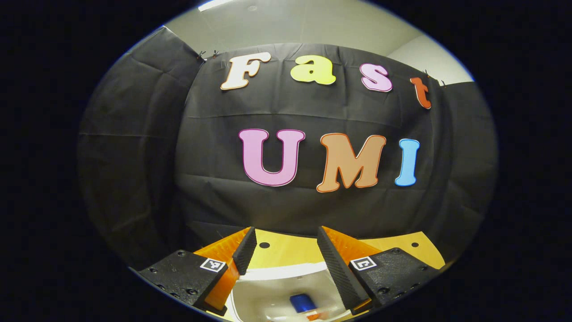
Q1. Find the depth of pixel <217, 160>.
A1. 66.4 cm

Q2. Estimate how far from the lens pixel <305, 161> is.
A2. 60.4 cm

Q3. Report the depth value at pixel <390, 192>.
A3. 57.0 cm

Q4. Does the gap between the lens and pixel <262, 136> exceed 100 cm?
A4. no

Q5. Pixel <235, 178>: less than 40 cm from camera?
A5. no

